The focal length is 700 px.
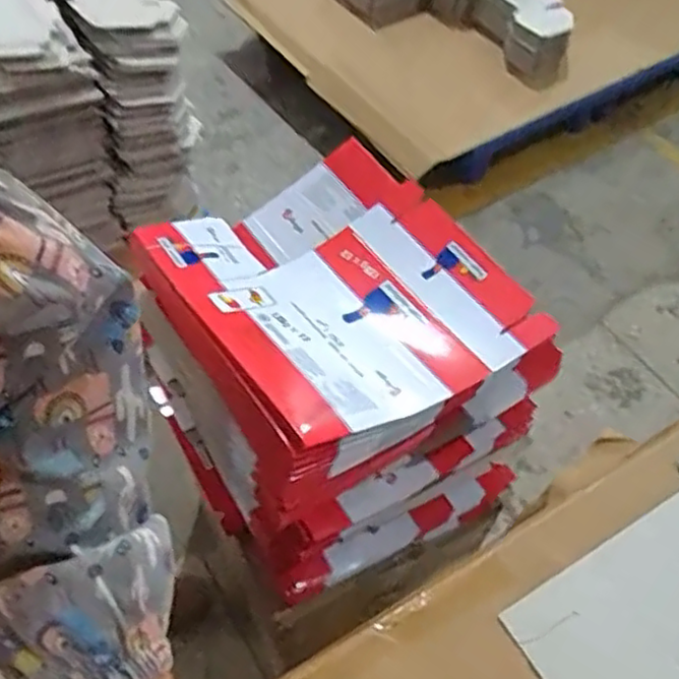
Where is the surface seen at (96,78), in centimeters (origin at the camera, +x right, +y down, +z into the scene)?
(-43.9, -47.0, 127.8)

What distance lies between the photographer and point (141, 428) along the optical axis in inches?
16.03

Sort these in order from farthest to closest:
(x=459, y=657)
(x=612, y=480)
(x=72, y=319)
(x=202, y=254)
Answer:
(x=202, y=254), (x=612, y=480), (x=459, y=657), (x=72, y=319)

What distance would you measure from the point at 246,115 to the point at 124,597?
1.810 meters

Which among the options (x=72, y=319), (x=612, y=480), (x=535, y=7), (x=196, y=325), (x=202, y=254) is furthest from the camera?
(x=535, y=7)

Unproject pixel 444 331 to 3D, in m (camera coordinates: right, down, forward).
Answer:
(0.102, -0.007, 0.677)

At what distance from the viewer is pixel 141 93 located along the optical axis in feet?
4.353

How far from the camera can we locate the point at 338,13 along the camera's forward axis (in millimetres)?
2330

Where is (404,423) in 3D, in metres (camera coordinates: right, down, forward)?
(0.057, 0.074, 0.613)

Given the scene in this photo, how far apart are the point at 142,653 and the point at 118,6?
55.94 inches

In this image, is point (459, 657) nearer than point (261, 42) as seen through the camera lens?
Yes

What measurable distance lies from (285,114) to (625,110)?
0.892 meters

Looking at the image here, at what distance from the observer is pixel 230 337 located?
63.2 cm

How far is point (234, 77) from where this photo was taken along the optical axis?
2024 millimetres

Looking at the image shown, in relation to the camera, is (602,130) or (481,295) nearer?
(481,295)

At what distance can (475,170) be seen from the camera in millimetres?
1707

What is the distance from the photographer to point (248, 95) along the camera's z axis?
6.542 feet

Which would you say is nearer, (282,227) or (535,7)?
(282,227)

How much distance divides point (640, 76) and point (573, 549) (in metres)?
1.664

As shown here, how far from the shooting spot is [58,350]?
335mm

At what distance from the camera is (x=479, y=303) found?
0.699 m

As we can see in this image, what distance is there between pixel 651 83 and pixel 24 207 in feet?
6.022

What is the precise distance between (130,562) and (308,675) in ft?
0.678
